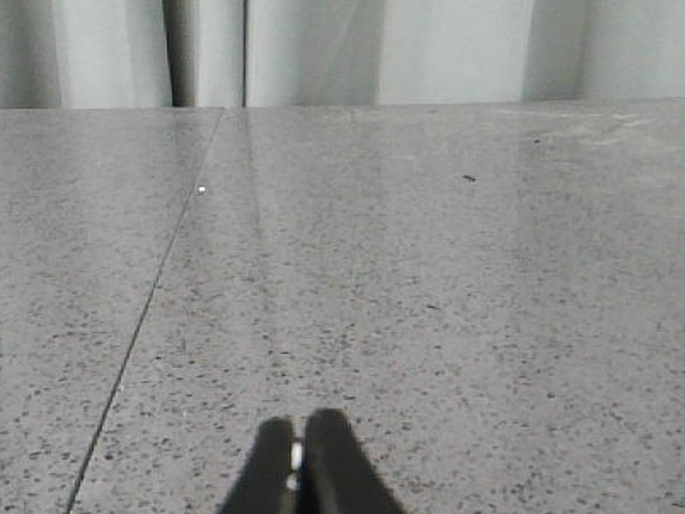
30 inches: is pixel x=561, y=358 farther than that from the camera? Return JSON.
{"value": false}
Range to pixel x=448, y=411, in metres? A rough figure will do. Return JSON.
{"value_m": 0.29}
